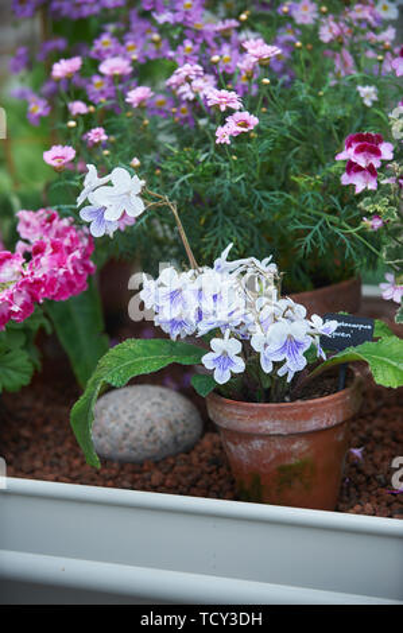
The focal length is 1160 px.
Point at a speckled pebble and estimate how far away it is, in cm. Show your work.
Pixel: (144, 423)
Endpoints: (93, 427), (201, 420)
Apparent size = sqrt((201 - 93)^2 + (427 - 420)^2) = 108 px
Actual size: about 10.5 cm
Distance = focal length * actual size / apparent size = 1160 * 10.5 / 108 = 112.8 cm
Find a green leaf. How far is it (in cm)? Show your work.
Pixel: (120, 375)
Endpoints: (72, 426), (178, 341)
Apparent size = sqrt((178 - 72)^2 + (426 - 341)^2) = 136 px
Actual size: about 11.2 cm
Distance = focal length * actual size / apparent size = 1160 * 11.2 / 136 = 95.5 cm
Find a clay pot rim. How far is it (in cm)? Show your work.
Pixel: (295, 402)
Endpoints: (208, 397), (361, 383)
Apparent size = sqrt((361 - 208)^2 + (397 - 383)^2) = 154 px
Actual size: about 12.7 cm
Distance = focal length * actual size / apparent size = 1160 * 12.7 / 154 = 95.7 cm
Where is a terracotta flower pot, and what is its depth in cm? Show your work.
Pixel: (287, 446)
Endpoints: (224, 447), (347, 446)
Apparent size = sqrt((347 - 224)^2 + (447 - 446)^2) = 123 px
Actual size: about 10.3 cm
Distance = focal length * actual size / apparent size = 1160 * 10.3 / 123 = 97.1 cm
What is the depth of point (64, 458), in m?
1.149
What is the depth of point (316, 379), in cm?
102.3
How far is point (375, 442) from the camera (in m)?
1.110
